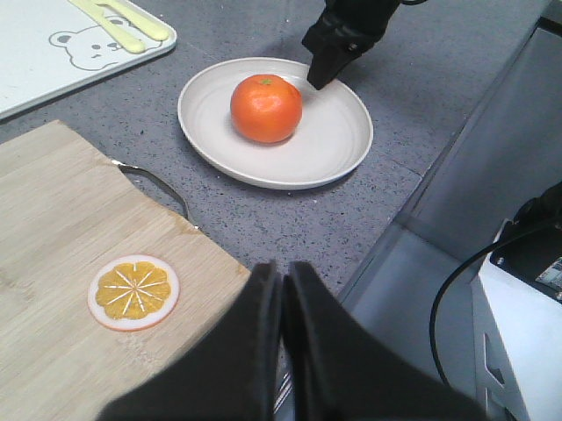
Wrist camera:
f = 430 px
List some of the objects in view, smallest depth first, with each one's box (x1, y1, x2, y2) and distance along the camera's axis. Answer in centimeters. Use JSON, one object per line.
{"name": "orange slice", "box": [88, 254, 179, 332], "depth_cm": 29.1}
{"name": "wooden cutting board", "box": [0, 121, 249, 421], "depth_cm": 33.2}
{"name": "orange fruit", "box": [230, 75, 302, 143], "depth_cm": 39.3}
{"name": "white plate", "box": [178, 57, 373, 189], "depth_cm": 46.3}
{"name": "white cutting board", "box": [0, 0, 177, 121], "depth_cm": 48.6}
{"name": "yellow-green knife", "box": [68, 0, 146, 54], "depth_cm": 51.0}
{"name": "yellow-green knife", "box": [91, 0, 169, 41], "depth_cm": 53.9}

